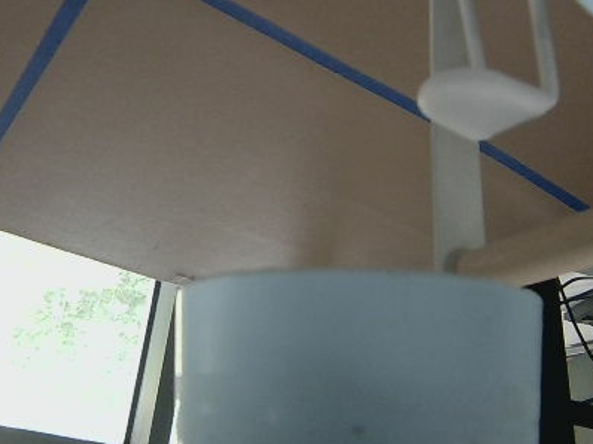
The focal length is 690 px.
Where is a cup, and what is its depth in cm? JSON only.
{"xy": [358, 423], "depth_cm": 9.2}
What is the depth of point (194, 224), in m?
0.59
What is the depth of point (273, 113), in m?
0.43
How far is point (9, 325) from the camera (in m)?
2.00
